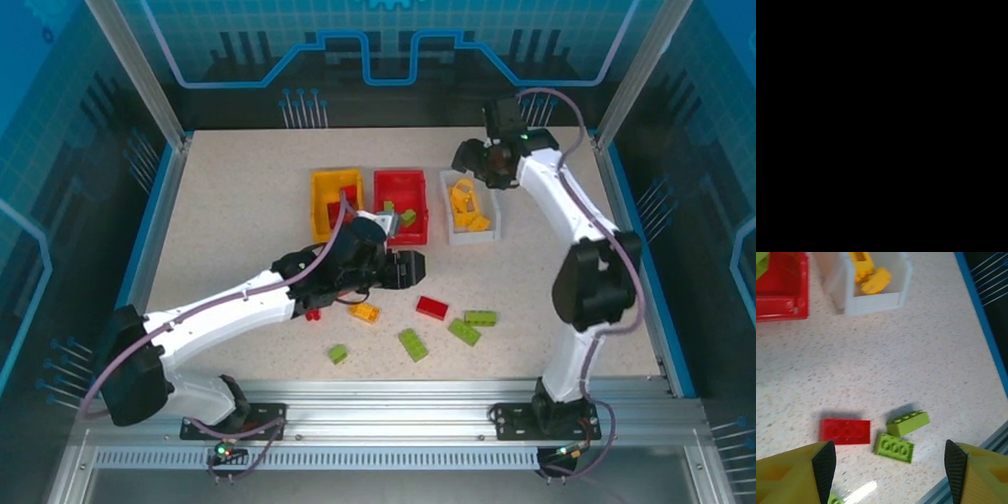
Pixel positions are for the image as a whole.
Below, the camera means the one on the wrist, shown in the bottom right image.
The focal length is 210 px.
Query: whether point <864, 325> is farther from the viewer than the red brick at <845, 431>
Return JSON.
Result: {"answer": true}
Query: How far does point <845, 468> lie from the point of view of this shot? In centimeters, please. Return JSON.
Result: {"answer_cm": 27.0}
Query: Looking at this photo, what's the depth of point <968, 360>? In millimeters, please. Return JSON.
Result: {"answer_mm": 481}
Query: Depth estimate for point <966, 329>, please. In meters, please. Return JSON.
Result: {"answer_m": 0.506}
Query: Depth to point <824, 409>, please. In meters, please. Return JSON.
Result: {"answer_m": 0.273}
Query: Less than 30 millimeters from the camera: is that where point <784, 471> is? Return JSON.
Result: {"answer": false}
